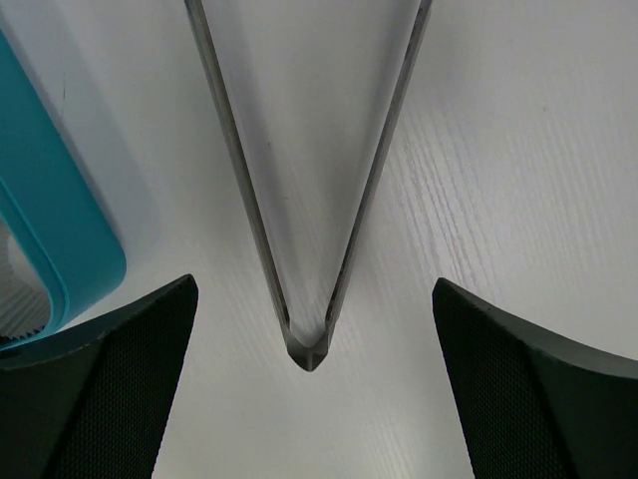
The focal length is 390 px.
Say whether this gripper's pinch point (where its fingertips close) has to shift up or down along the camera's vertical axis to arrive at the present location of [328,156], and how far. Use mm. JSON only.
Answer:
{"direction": "up", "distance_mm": 61}

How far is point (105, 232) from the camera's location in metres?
0.210

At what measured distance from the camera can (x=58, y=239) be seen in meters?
0.176

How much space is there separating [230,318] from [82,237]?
8.9 cm

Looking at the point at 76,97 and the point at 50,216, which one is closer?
the point at 50,216

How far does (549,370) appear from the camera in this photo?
0.074 m

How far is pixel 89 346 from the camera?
0.080m

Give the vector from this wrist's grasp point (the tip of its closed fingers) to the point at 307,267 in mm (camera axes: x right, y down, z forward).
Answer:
(-5, -2, 72)

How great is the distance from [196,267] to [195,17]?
129 mm

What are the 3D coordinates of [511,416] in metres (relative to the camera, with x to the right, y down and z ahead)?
(0.044, 0.041, 0.089)

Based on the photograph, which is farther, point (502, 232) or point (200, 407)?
point (200, 407)

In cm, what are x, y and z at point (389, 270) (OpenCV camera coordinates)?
(3.9, 1.8, 22.1)

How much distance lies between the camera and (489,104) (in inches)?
7.78

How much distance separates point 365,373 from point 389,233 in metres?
0.089

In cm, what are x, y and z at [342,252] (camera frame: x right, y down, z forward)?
(1.2, 0.8, 21.9)

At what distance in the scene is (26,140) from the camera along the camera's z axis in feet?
0.588

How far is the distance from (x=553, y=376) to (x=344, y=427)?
20.0 cm

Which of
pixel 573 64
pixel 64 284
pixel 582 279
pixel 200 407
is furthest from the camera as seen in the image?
pixel 200 407

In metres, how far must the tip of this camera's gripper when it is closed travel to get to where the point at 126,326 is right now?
0.071

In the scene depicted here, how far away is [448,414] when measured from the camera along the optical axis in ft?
0.799

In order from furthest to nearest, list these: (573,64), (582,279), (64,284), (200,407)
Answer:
(200,407) → (582,279) → (573,64) → (64,284)

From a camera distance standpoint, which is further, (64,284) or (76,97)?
(76,97)

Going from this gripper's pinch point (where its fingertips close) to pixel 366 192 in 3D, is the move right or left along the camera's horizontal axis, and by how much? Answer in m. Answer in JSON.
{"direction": "right", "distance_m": 0.027}

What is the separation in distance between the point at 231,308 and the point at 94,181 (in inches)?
4.05

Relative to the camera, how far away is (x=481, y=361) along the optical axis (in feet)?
0.344

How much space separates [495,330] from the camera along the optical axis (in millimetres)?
97

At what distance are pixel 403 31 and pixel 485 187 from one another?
9.0 centimetres
